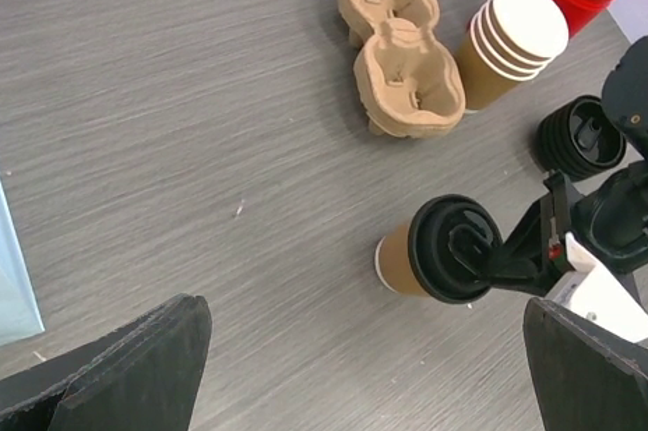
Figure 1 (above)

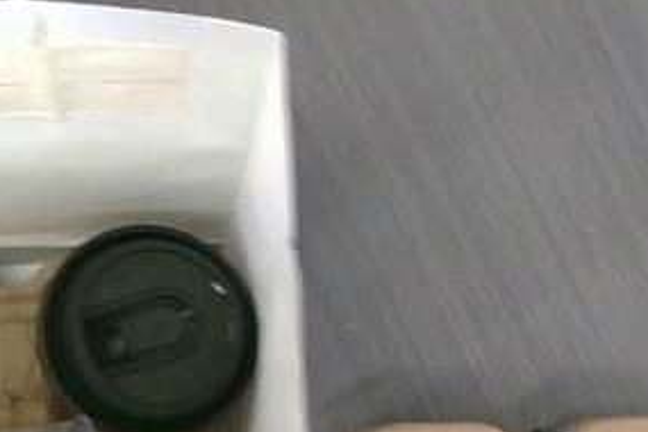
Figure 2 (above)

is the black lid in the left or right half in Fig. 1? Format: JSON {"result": "right"}
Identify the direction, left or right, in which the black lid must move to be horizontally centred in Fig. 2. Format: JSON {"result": "right"}
